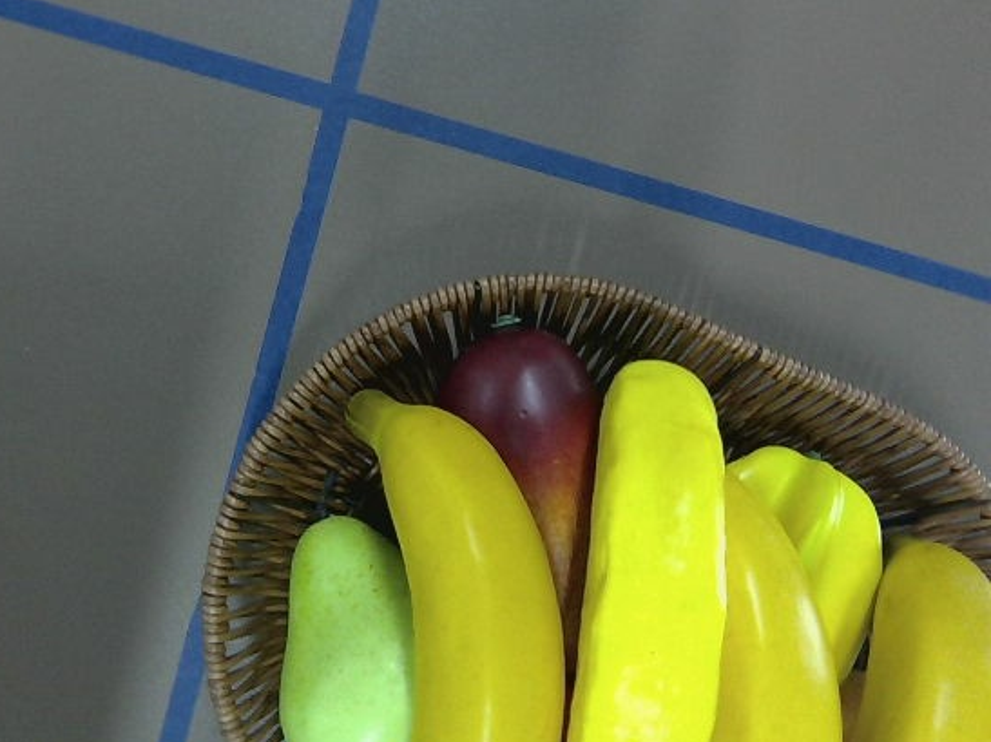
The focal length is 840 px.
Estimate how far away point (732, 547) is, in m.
0.248
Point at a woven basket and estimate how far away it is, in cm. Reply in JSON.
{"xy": [305, 469], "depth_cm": 30.6}
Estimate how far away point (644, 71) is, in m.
0.334
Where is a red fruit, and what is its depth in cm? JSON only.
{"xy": [522, 388], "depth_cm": 27.9}
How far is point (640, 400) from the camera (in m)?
0.248
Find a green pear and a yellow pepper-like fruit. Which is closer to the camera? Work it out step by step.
Green pear: at (345, 692), depth ≈ 26.7 cm
Yellow pepper-like fruit: at (654, 587), depth ≈ 22.3 cm
Comparison: 22.3 < 26.7
Closer to the camera: yellow pepper-like fruit
